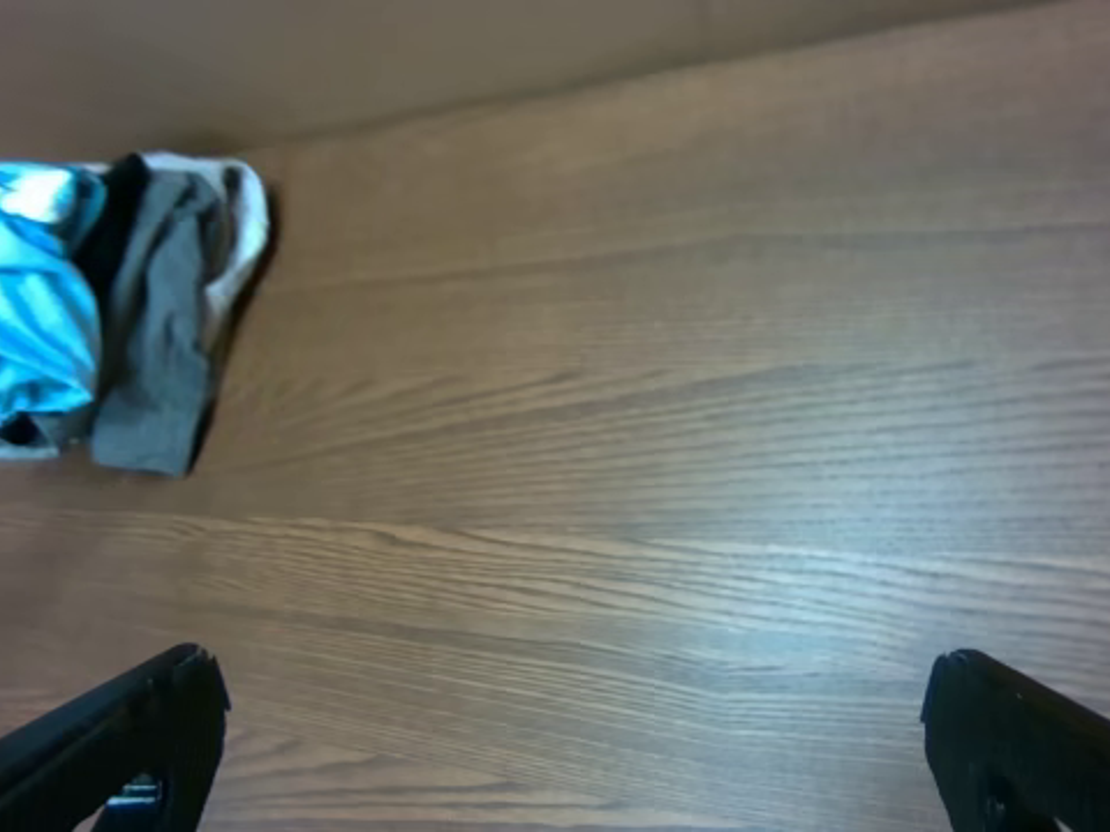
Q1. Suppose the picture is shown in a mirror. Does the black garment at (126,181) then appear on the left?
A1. no

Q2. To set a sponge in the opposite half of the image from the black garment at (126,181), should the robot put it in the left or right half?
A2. right

